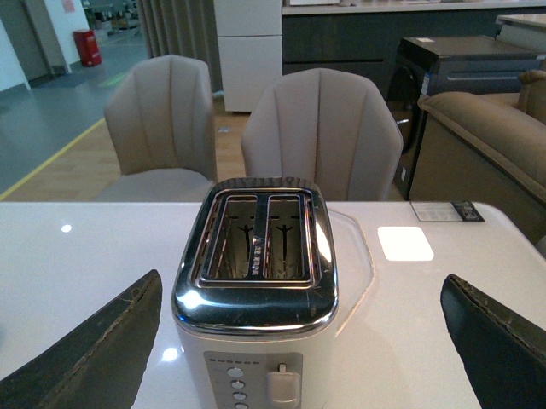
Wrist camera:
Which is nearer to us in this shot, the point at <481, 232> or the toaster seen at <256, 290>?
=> the toaster seen at <256, 290>
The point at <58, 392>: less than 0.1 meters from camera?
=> yes
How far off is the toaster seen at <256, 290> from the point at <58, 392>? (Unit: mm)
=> 242 millimeters
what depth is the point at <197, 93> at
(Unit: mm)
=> 1280 millimeters
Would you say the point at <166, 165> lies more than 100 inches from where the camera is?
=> no
